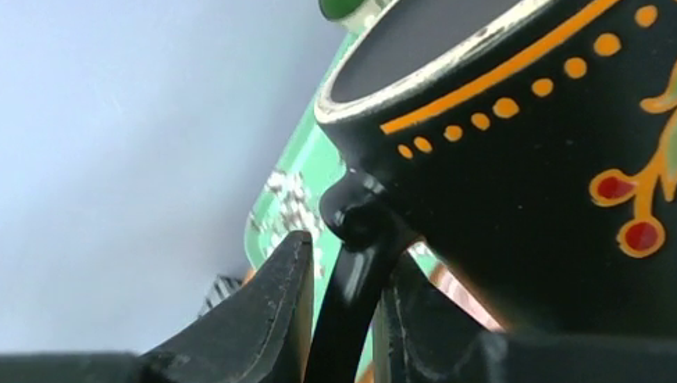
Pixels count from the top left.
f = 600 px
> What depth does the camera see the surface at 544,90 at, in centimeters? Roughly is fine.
8 cm
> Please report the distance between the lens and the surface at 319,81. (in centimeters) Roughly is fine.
80 cm
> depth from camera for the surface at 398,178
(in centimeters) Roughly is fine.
9 cm
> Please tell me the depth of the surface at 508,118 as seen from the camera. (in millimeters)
78 mm
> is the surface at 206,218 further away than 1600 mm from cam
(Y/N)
N
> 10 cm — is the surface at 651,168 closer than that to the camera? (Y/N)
Y
